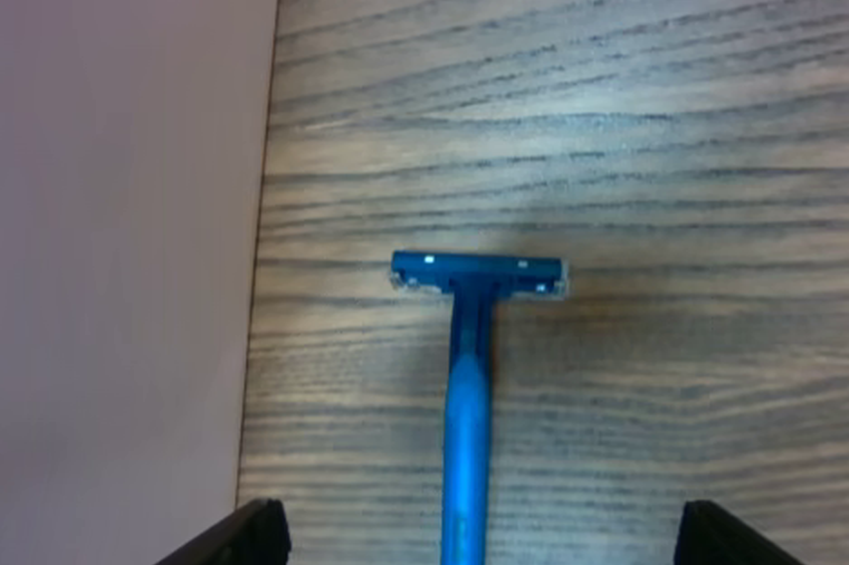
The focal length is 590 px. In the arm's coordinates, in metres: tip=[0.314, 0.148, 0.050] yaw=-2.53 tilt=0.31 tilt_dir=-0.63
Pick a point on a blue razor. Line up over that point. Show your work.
Blue razor: at (480, 277)
Spot straight below the gripper: (497, 424)
Error right in the picture ≈ -0.004 m
Error up in the picture ≈ 0.038 m
Picture right, in the arm's axes = (cos(yaw), sin(yaw)) = (cos(-2.53), sin(-2.53)) = (-0.819, -0.574)
Picture up, in the arm's axes = (-sin(yaw), cos(yaw)) = (0.574, -0.819)
Move = error right × picture right + error up × picture up = -0.004 × (-0.819, -0.574) + 0.038 × (0.574, -0.819) = (0.025, -0.029) m
New position = tip + move = (0.314, 0.148) + (0.025, -0.029) = (0.339, 0.119) m
Distance to move = √(0.025² + (-0.029)²) = 0.038 m
Lined up already (within 0.02 m)? 0.038 ≥ 0.02, so no
